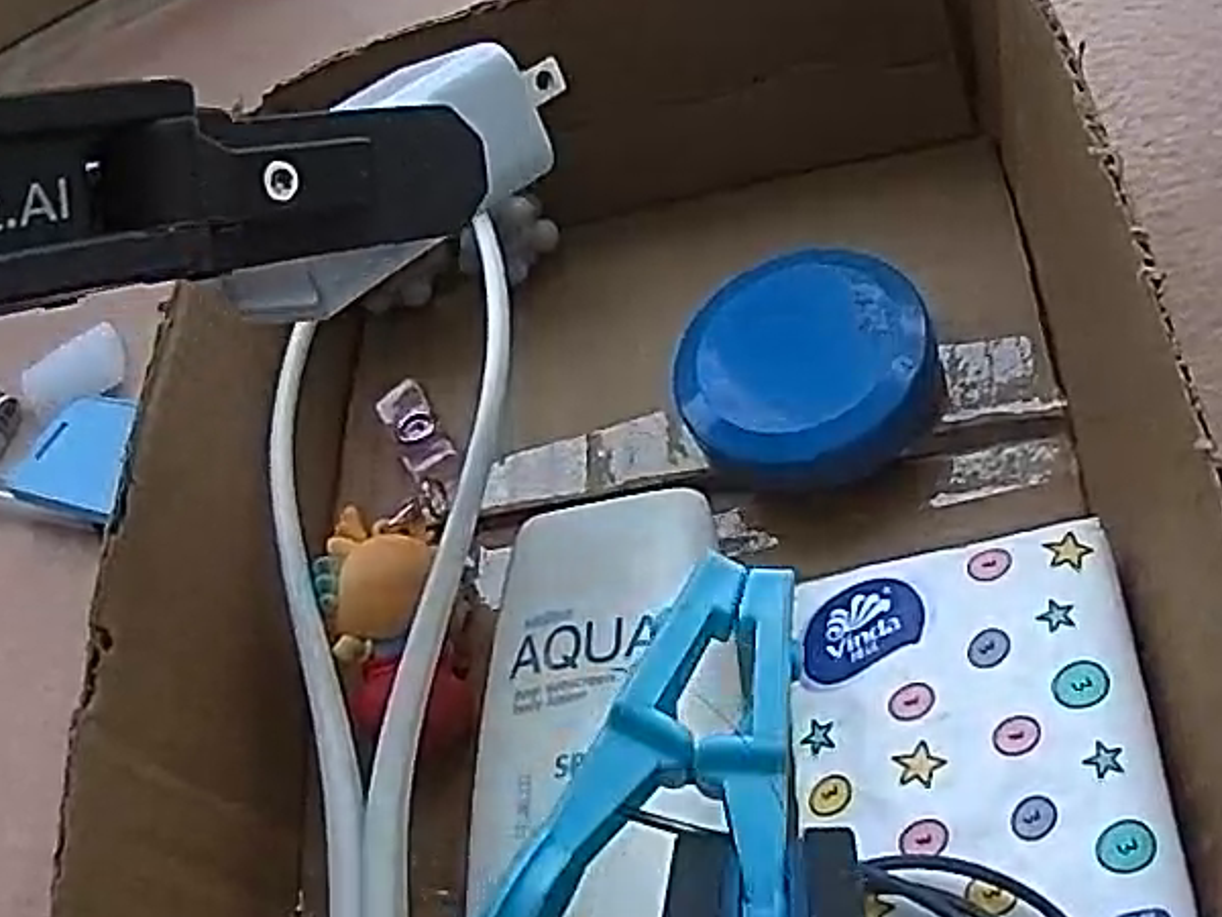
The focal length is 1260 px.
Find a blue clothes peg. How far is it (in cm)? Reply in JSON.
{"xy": [644, 763], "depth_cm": 12.2}
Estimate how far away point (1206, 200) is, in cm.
25.4
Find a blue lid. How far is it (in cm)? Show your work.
Pixel: (807, 375)
Edge pixels: (680, 423), (934, 322)
Span in pixels = sqrt((934 - 680)**2 + (423 - 322)**2) = 273 px
Real span ~ 5.0 cm
Depth = focal length * real span / span in pixels = 1260 * 5.0 / 273 = 23.1 cm
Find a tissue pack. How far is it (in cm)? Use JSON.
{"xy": [1001, 722], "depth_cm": 17.4}
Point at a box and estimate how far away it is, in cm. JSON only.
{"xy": [1062, 49], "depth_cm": 19.4}
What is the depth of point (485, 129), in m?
0.166
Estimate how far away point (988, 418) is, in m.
0.233
